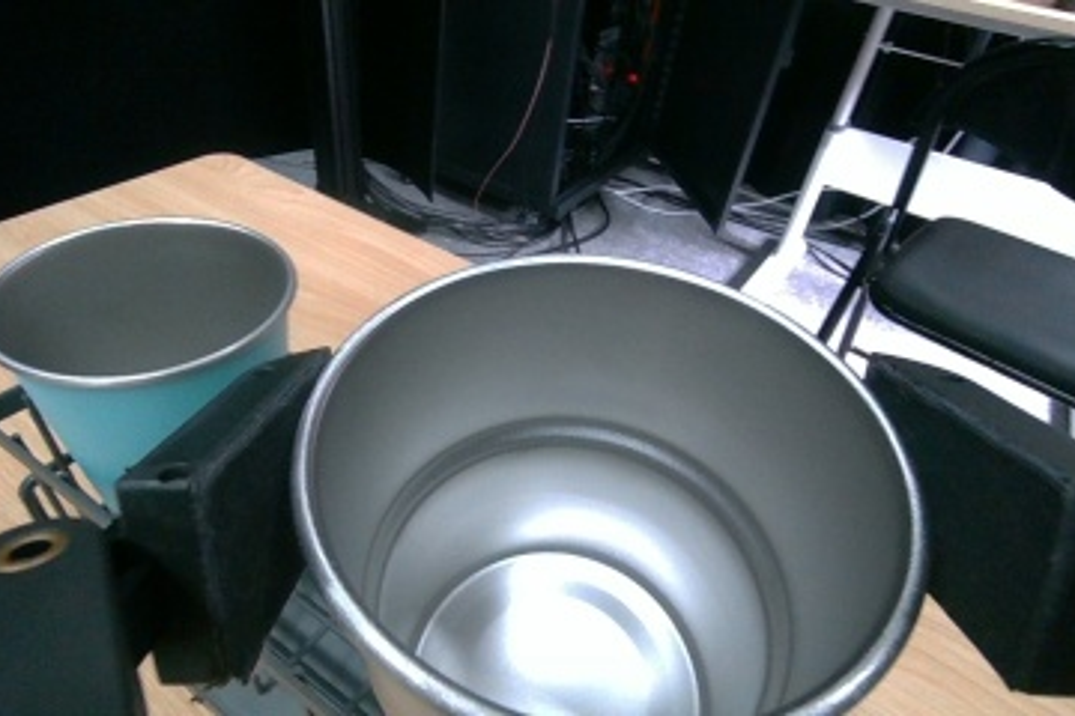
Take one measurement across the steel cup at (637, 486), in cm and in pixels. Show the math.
True size ≈ 7.2 cm
Edges: (294, 486), (915, 486)
Apparent size = 915 − 294 = 621 px
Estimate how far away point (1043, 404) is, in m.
1.454
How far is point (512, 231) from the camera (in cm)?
175.7
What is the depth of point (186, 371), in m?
0.171
